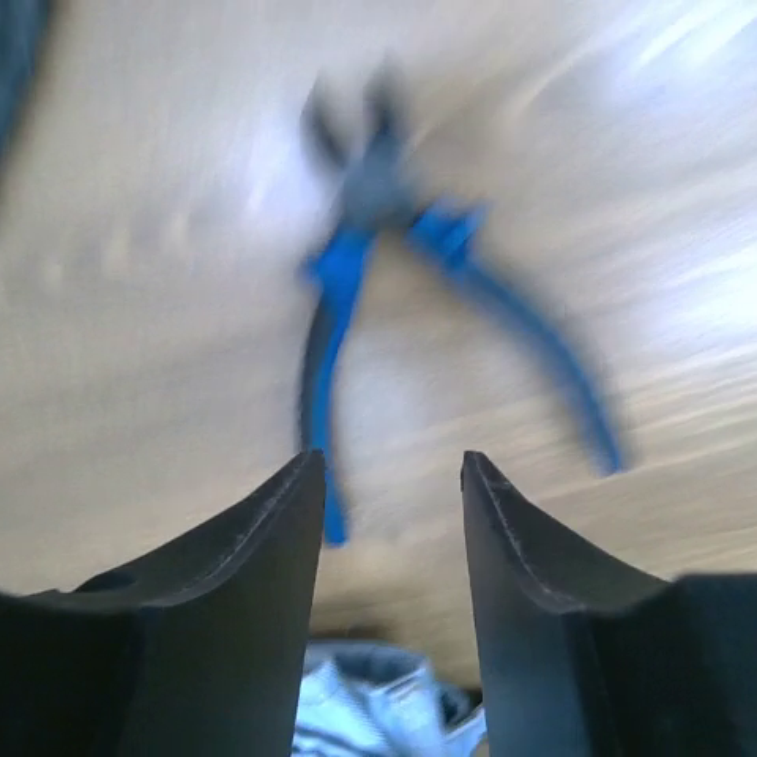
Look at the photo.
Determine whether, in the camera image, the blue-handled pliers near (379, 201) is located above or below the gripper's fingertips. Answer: above
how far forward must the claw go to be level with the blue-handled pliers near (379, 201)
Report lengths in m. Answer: 0.090
